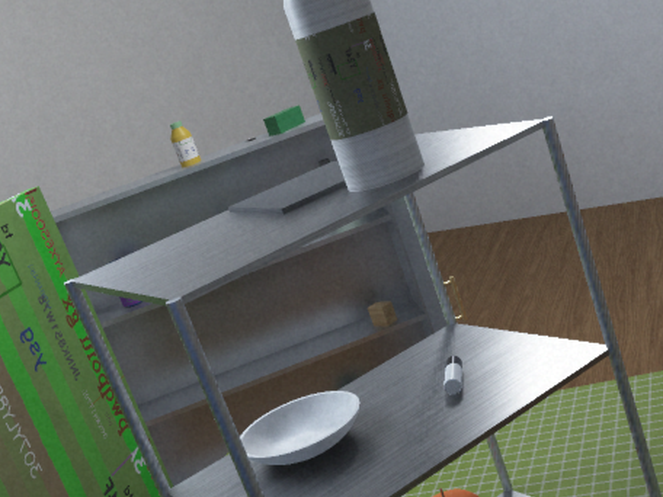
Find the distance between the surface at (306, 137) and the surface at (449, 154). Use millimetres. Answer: 2002 millimetres
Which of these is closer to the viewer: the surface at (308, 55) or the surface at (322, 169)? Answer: the surface at (308, 55)
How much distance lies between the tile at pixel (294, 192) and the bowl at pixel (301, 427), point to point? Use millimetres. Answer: 203 millimetres
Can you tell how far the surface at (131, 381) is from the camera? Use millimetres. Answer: 2796 millimetres
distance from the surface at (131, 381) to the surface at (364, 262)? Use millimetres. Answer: 724 millimetres
